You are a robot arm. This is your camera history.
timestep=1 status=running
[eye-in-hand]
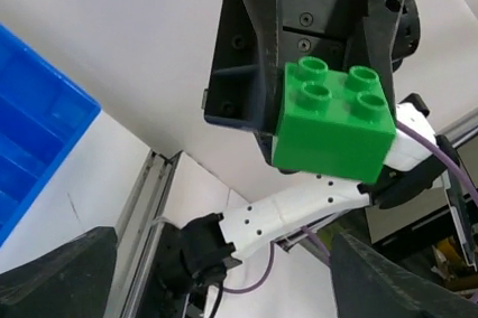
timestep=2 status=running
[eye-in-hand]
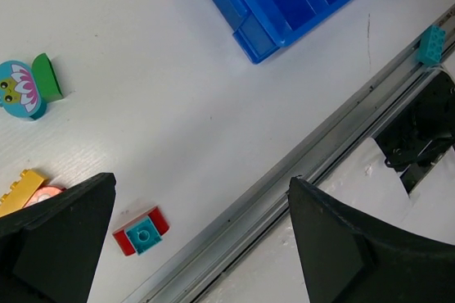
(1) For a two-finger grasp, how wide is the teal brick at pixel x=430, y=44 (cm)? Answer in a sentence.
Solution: In reality, the teal brick at pixel x=430, y=44 is 4.3 cm wide.
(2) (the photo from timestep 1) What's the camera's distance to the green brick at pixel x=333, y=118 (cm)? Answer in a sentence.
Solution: The scene depth at the green brick at pixel x=333, y=118 is 12.2 cm.
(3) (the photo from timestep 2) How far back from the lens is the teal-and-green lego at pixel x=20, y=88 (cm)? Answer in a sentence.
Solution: The teal-and-green lego at pixel x=20, y=88 appears at a camera distance of 34.5 cm.
